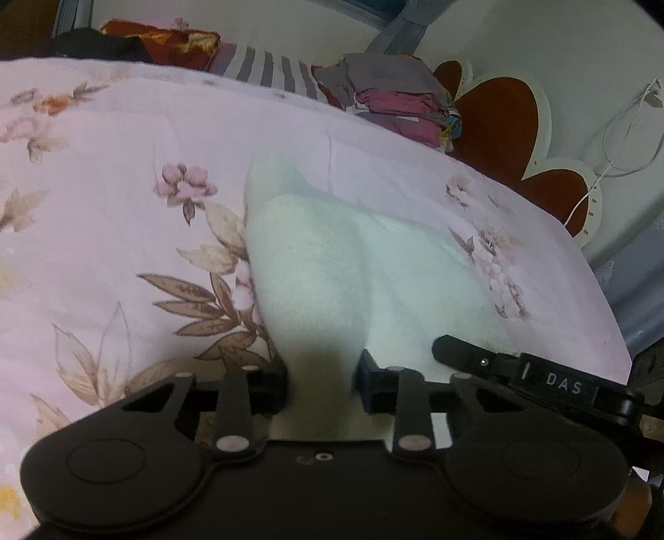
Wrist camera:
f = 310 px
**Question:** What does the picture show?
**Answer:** A black gripper holds a pale cloth over a bed covered with a floral sheet, with folded fabrics in the background.

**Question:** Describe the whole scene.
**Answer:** A black gripper is at a pale, plain cloth lying on a bed with a pink floral sheet. Folded fabrics, a striped item and a red-orange patterned item sit at the far side. A reddish-brown, petal-shaped panel with a cream border stands by the wall on the right.

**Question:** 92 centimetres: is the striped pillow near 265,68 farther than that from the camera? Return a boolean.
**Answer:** True

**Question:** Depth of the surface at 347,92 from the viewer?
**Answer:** Estimated at 120.1 centimetres.

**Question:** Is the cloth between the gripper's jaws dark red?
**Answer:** No, it's a pale, whitish cloth.

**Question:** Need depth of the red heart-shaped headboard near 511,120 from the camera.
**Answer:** Estimated at 106.1 centimetres.

